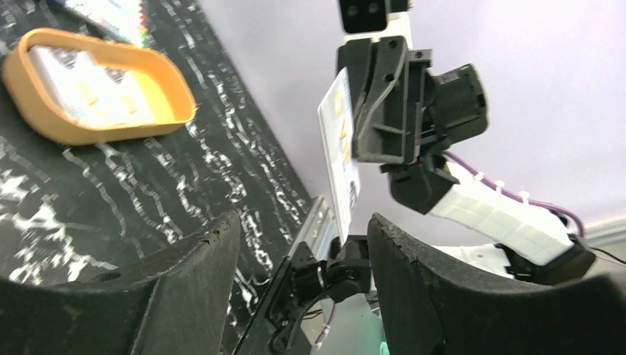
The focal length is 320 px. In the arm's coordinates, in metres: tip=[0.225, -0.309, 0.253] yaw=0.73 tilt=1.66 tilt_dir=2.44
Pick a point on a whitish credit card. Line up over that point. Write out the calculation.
Whitish credit card: at (333, 111)
Where the gripper would land: (35, 335)
Error right in the picture ≈ -0.021 m (measured parallel to the ground, though from here the point appears right of the landing spot)
Error up in the picture ≈ 0.038 m
Picture right, in the arm's axes = (cos(yaw), sin(yaw)) = (cos(0.73), sin(0.73)) = (0.745, 0.667)
Picture up, in the arm's axes = (-sin(yaw), cos(yaw)) = (-0.667, 0.745)
Move = error right × picture right + error up × picture up = -0.021 × (0.745, 0.667) + 0.038 × (-0.667, 0.745) = (-0.041, 0.014) m
Target = tip + move = (0.225, -0.309) + (-0.041, 0.014) = (0.184, -0.295) m
Length of the move = √((-0.041)² + 0.014²) = 0.043 m
Lined up before moving (within 0.02 m)? 0.043 ≥ 0.02, so no
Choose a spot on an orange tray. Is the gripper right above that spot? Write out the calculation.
Orange tray: at (157, 73)
Where the gripper would land: (35, 335)
Error right in the picture ≈ -0.059 m (measured parallel to the ground, though from here the point appears right of the landing spot)
Error up in the picture ≈ 0.315 m
Picture right, in the arm's axes = (cos(yaw), sin(yaw)) = (cos(0.73), sin(0.73)) = (0.745, 0.667)
Picture up, in the arm's axes = (-sin(yaw), cos(yaw)) = (-0.667, 0.745)
Move = error right × picture right + error up × picture up = -0.059 × (0.745, 0.667) + 0.315 × (-0.667, 0.745) = (-0.254, 0.195) m
Target = tip + move = (0.225, -0.309) + (-0.254, 0.195) = (-0.029, -0.114) m
Length of the move = √((-0.254)² + 0.195²) = 0.320 m
Lined up (within 0.02 m)? 0.320 ≥ 0.02, so no
